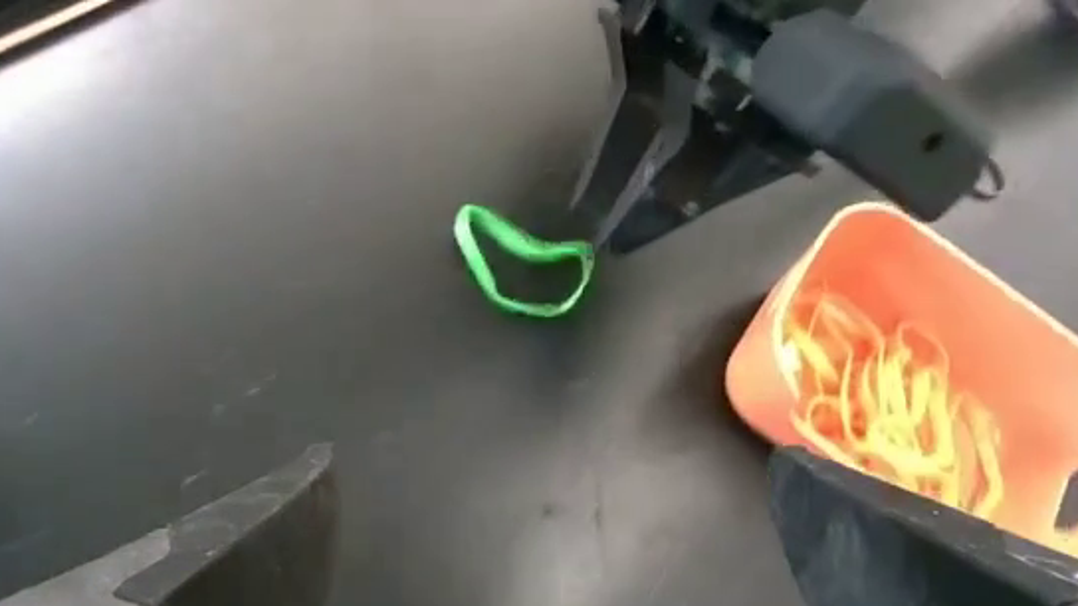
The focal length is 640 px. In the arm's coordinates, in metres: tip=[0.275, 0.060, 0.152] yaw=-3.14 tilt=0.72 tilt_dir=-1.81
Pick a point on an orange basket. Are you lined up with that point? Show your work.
Orange basket: pixel (1041, 379)
Where the gripper would land if it went straight down: (452, 540)
Offset right in the picture ≈ 0.248 m
Offset up in the picture ≈ 0.067 m
Picture right, in the arm's axes = (cos(yaw), sin(yaw)) = (cos(-3.14), sin(-3.14)) = (-1.000, -0.002)
Picture up, in the arm's axes = (-sin(yaw), cos(yaw)) = (0.002, -1.000)
Move = offset right × picture right + offset up × picture up = 0.248 × (-1.000, -0.002) + 0.067 × (0.002, -1.000) = (-0.248, -0.067) m
Target = tip + move = (0.275, 0.060) + (-0.248, -0.067) = (0.027, -0.007) m
Distance to move = √((-0.248)² + (-0.067)²) = 0.257 m
Lined up (within 0.02 m)? 0.257 ≥ 0.02, so no
